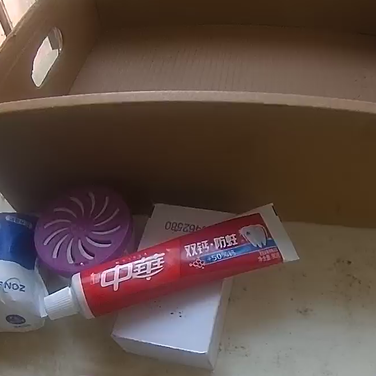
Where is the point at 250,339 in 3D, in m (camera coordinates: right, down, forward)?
(0.040, 0.099, 0.266)

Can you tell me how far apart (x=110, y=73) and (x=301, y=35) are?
0.21 metres

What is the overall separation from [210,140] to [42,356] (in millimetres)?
185

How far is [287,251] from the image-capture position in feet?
0.80

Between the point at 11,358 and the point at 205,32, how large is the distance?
38.4 centimetres

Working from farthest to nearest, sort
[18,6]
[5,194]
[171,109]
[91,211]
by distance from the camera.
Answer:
[18,6] > [5,194] > [91,211] > [171,109]

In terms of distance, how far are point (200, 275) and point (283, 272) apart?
78mm

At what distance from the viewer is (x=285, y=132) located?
240mm

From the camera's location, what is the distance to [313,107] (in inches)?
8.75

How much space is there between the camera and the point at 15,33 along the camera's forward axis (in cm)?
31.4

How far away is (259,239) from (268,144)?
0.06 m

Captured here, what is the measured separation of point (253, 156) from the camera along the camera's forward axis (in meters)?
0.26

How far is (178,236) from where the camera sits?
0.27m

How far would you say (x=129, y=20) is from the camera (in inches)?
19.01

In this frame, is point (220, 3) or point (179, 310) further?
point (220, 3)

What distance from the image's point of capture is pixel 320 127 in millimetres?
233

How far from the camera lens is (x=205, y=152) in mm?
263

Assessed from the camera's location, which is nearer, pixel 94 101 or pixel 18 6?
pixel 94 101

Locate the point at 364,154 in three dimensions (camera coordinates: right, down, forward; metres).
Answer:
(0.105, -0.024, 0.242)

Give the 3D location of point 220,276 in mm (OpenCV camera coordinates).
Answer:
(18, 51, 244)

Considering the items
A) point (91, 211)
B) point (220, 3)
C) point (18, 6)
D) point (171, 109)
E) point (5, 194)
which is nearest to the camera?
point (171, 109)

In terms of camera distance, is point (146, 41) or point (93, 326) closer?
point (93, 326)

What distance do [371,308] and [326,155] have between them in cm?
11.2
